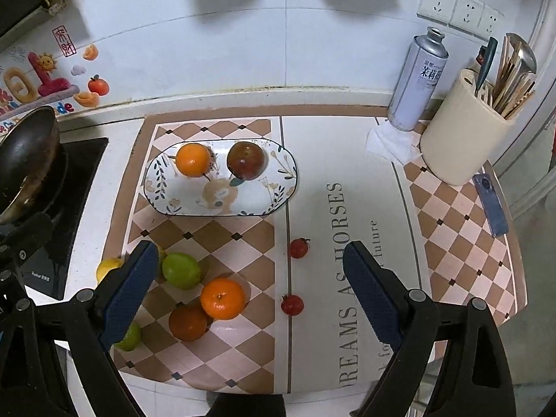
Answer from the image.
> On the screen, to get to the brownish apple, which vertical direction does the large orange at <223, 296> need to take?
up
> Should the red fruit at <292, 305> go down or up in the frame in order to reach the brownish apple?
up
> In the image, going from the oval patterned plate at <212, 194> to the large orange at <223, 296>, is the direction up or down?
down
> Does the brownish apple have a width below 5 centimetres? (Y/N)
N
